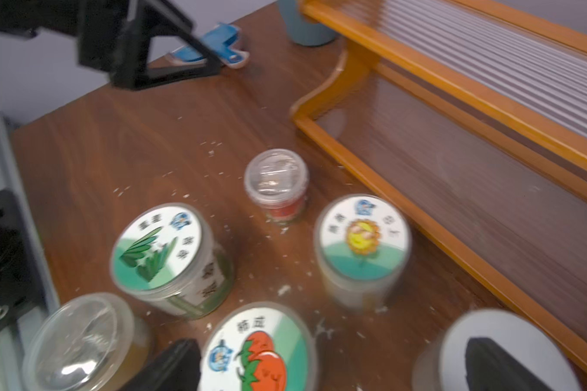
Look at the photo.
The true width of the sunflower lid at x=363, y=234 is 8.1 cm.
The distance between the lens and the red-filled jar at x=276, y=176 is 33.9 cm.
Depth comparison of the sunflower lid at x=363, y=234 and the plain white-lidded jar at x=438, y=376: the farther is the sunflower lid.
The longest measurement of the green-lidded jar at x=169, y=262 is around 11.9 cm.
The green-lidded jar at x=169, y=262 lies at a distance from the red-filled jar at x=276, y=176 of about 13.9 cm.
